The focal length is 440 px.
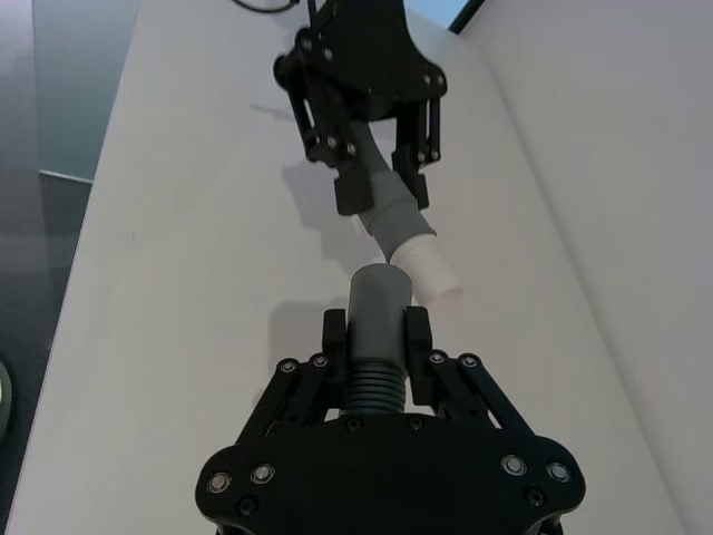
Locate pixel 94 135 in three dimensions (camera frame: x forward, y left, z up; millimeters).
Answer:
(1182, 721, 359)

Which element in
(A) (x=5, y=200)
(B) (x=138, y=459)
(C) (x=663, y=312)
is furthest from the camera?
(A) (x=5, y=200)

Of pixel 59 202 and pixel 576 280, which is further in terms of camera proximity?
pixel 59 202

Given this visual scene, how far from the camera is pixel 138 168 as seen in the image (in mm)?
313

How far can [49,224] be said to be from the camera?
104.1 cm

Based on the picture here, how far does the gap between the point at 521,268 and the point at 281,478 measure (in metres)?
0.365

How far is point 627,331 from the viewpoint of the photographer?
42.9 cm

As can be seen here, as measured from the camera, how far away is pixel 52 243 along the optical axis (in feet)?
3.357

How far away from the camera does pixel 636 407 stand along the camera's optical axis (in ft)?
1.259

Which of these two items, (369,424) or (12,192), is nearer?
(369,424)

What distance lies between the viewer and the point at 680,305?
391 millimetres

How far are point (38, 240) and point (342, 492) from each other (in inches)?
46.56

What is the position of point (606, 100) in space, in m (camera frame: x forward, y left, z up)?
(0.466, -0.266, 0.179)

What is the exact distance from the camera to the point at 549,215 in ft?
1.598

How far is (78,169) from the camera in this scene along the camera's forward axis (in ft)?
3.704

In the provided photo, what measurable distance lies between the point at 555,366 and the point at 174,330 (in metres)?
0.303

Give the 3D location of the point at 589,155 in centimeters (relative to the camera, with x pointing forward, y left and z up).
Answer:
(48.1, -25.6, 12.4)

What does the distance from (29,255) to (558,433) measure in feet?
3.694

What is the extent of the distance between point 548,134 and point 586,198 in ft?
0.343

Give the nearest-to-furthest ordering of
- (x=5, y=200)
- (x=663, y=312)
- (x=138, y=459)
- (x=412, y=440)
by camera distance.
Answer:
(x=412, y=440) → (x=138, y=459) → (x=663, y=312) → (x=5, y=200)

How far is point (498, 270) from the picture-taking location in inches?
16.06

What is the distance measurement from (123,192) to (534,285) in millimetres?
355

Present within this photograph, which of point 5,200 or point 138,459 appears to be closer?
point 138,459
